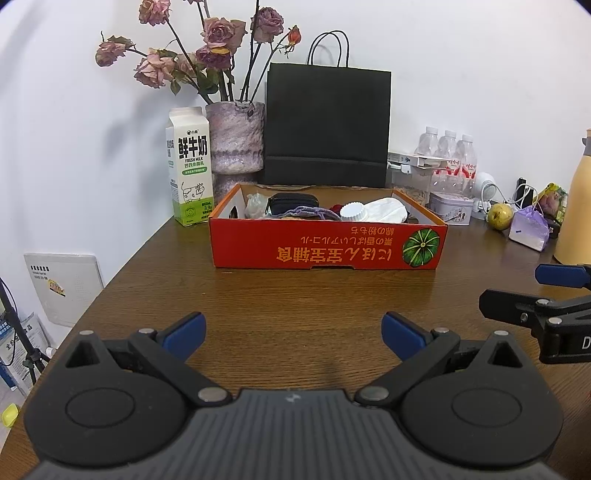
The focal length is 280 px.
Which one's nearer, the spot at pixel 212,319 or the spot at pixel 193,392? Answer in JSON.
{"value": "spot at pixel 193,392"}
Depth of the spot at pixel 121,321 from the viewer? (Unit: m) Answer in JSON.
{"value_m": 0.252}
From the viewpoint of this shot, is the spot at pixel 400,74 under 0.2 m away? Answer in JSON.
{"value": false}
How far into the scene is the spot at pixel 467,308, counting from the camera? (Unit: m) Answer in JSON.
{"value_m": 0.288}
